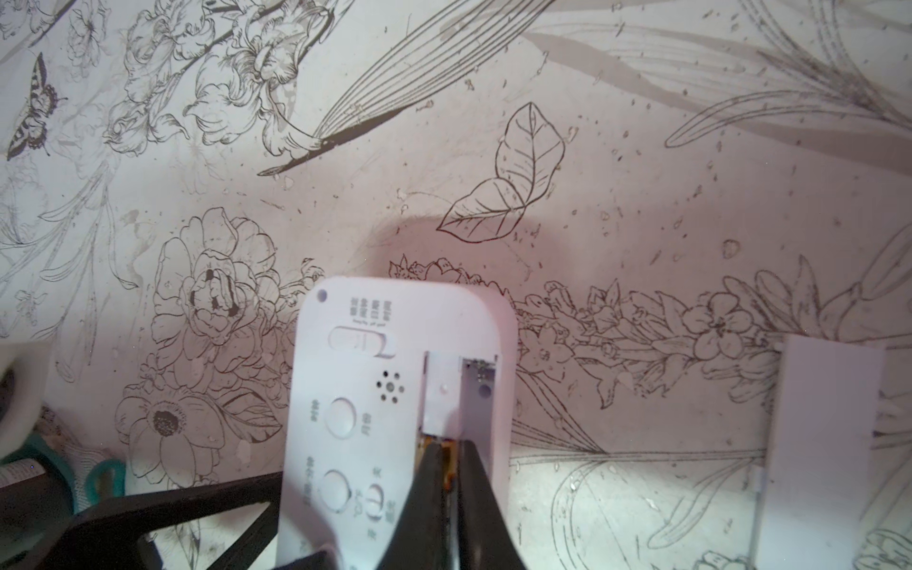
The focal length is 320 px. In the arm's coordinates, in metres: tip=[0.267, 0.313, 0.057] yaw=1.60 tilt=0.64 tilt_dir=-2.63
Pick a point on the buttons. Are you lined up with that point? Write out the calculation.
Buttons: at (342, 416)
Where the gripper would land if lowered straight down: (486, 414)
Offset right in the image ≈ -0.039 m
Offset up in the image ≈ 0.008 m
Image right, in the arm's axes = (cos(yaw), sin(yaw)) = (cos(1.60), sin(1.60)) = (-0.029, 1.000)
Image up, in the arm's axes = (-sin(yaw), cos(yaw)) = (-1.000, -0.029)
Move = offset right × image right + offset up × image up = -0.039 × (-0.029, 1.000) + 0.008 × (-1.000, -0.029) = (-0.007, -0.039) m
Goal = tip + move = (0.267, 0.313) + (-0.007, -0.039) = (0.260, 0.274) m
Distance to move = √((-0.007)² + (-0.039)²) = 0.040 m
Lined up (within 0.02 m)? 0.040 ≥ 0.02, so no
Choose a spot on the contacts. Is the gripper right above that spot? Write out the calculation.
Contacts: at (480, 367)
Where the gripper would land if lowered straight down: (486, 414)
Offset right in the image ≈ 0.008 m
Offset up in the image ≈ 0.025 m
Image right, in the arm's axes = (cos(yaw), sin(yaw)) = (cos(1.60), sin(1.60)) = (-0.029, 1.000)
Image up, in the arm's axes = (-sin(yaw), cos(yaw)) = (-1.000, -0.029)
Move = offset right × image right + offset up × image up = 0.008 × (-0.029, 1.000) + 0.025 × (-1.000, -0.029) = (-0.025, 0.007) m
Goal = tip + move = (0.267, 0.313) + (-0.025, 0.007) = (0.242, 0.320) m
Distance to move = √((-0.025)² + 0.007²) = 0.026 m
Lined up (within 0.02 m)? 0.026 ≥ 0.02, so no
